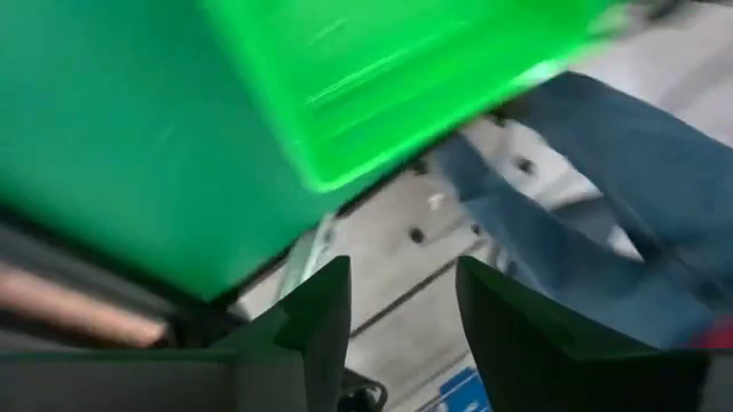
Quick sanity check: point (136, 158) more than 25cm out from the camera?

no

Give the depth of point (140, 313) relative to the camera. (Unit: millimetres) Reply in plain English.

From the lens, point (140, 313) is about 217mm away.

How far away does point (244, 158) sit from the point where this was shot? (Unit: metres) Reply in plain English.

Point (244, 158) has a depth from the camera of 0.198m.

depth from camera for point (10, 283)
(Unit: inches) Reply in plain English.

The z-distance from the camera to point (10, 283) is 6.9in.

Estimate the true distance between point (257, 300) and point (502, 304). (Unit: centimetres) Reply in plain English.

In the real scene, point (257, 300) and point (502, 304) are separated by 21.1cm, point to point.

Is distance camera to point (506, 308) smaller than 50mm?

no

